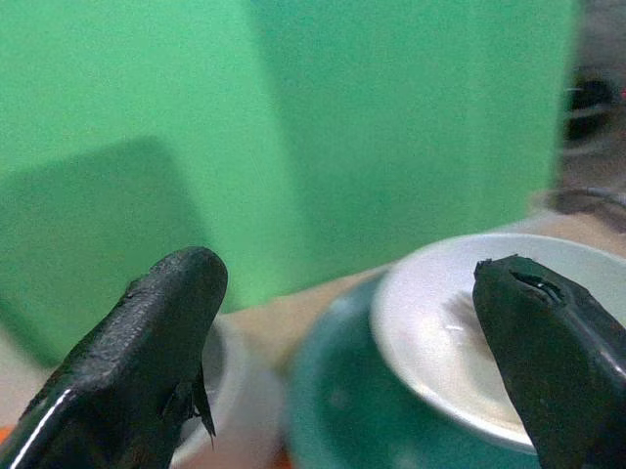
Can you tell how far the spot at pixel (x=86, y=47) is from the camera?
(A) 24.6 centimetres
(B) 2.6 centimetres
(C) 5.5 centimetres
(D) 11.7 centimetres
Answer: A
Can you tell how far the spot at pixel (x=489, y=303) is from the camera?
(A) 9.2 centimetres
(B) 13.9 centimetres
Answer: A
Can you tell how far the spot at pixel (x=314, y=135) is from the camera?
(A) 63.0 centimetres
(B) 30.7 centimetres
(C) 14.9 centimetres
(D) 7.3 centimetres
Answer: B
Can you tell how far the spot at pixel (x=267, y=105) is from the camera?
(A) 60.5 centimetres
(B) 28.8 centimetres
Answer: B
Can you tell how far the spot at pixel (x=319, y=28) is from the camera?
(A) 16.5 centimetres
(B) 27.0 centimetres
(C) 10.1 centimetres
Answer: B
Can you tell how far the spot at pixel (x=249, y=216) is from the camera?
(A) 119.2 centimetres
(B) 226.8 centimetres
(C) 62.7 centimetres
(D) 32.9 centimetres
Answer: D
